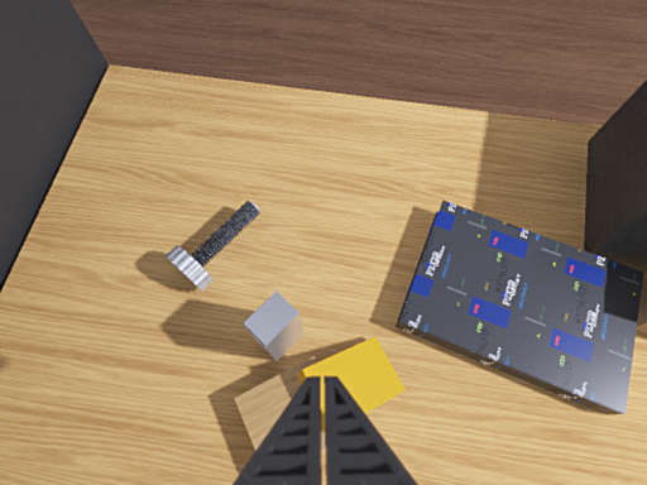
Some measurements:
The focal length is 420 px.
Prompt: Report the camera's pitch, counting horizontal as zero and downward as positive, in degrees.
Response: Roughly 67 deg.

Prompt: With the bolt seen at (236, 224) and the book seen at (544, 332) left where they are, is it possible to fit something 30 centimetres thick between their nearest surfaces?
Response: No.

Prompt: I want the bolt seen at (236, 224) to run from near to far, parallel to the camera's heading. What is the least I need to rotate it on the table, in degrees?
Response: Roughly 41 deg.

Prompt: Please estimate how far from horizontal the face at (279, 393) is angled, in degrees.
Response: Roughly 0 deg.

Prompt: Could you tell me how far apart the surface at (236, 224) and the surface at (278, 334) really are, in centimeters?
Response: Roughly 14 centimetres.

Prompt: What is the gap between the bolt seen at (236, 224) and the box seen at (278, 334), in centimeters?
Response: Roughly 7 centimetres.

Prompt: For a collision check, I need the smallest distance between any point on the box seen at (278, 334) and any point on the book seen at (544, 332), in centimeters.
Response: Roughly 9 centimetres.

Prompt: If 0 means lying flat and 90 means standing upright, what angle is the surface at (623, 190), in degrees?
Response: Roughly 90 deg.

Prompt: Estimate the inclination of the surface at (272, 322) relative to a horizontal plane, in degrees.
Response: Roughly 0 deg.

